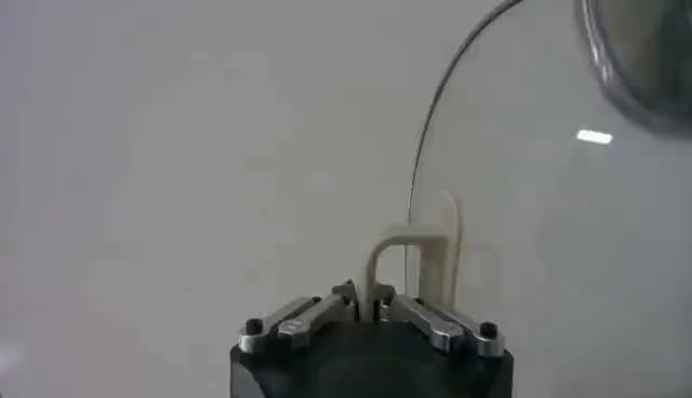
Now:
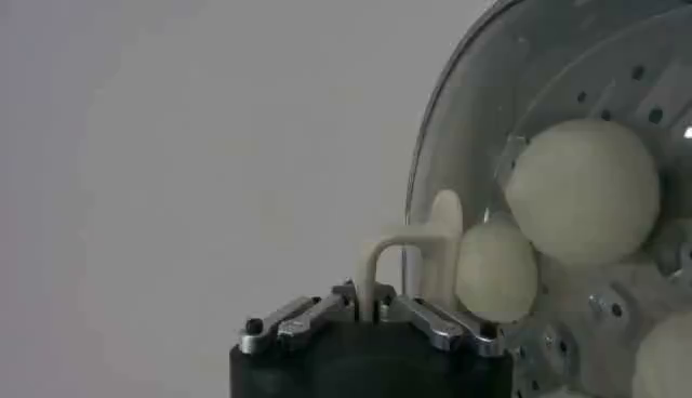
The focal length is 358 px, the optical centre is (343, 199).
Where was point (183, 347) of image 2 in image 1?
[357, 189]
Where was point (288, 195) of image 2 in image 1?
[438, 26]
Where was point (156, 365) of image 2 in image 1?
[337, 205]
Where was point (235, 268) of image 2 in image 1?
[395, 109]
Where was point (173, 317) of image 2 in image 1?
[347, 161]
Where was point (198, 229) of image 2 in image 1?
[360, 76]
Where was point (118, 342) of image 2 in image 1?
[306, 187]
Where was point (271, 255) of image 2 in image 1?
[428, 91]
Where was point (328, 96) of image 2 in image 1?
out of view
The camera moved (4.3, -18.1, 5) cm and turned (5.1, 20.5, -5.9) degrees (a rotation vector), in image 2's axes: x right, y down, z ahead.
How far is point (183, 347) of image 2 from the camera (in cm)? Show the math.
Match in image 1: (357, 189)
Lens distortion: small
With the camera's turn undone = (357, 189) rotated by (-5.1, -20.5, 5.9) degrees = (224, 216)
Shift in y = 216 − 347 = -131 px
Pixels from centre = 216 − 199 = 17 px
Depth = (focal length × move down − pixels from centre × move ahead) ÷ shift = (358 × (-18.1) − 17 × 5) ÷ (-131) = (-6479.8 − 85) ÷ (-131) = -6564.8 ÷ (-131) = 50.1 cm
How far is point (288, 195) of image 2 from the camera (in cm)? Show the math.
Match in image 1: (438, 26)
Lens distortion: small
With the camera's turn undone = (438, 26) rotated by (-5.1, -20.5, 5.9) degrees = (321, 73)
Shift in y = 73 − 195 = -122 px
Pixels from centre = 73 − 199 = -126 px
Depth = (focal length × move down − pixels from centre × move ahead) ÷ shift = (358 × (-18.1) − (-126) × 5) ÷ (-122) = (-6479.8 − (-630)) ÷ (-122) = -5849.8 ÷ (-122) = 47.9 cm
